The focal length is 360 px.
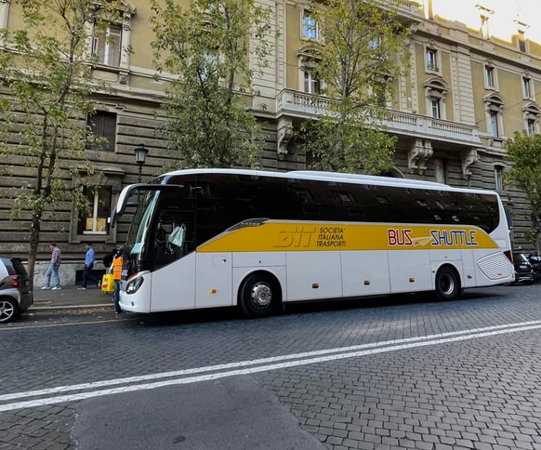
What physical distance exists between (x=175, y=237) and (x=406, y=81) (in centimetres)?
2191

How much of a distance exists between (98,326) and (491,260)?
42.0 feet

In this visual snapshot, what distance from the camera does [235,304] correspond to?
28.4ft

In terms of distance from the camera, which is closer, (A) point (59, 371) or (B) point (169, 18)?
(A) point (59, 371)

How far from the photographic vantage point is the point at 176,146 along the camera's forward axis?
14247mm

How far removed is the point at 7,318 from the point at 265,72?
16430mm

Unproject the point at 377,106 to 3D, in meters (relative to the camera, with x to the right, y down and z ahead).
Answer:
(4.97, -5.45, 16.65)

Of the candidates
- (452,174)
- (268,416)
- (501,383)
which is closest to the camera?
(268,416)

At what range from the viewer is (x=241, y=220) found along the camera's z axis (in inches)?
350

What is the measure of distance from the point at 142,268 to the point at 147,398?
443cm

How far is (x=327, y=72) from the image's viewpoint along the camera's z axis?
55.3 ft

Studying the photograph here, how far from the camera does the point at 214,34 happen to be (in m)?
12.8

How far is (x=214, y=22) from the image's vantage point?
13.3m

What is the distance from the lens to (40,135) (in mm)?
11811

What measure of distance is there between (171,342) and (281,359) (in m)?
2.29

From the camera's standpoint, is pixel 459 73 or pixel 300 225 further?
pixel 459 73

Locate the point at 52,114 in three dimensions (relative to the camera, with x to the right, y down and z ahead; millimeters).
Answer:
(-6478, -3257, 10870)

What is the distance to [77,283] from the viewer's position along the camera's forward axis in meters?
15.3

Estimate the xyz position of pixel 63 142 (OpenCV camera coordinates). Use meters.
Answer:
(-7.25, -2.86, 12.78)

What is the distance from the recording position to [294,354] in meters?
5.36

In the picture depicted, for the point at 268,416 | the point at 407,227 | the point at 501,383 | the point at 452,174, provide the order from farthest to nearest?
the point at 452,174
the point at 407,227
the point at 501,383
the point at 268,416

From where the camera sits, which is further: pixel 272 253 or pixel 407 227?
pixel 407 227

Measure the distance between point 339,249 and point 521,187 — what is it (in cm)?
1813
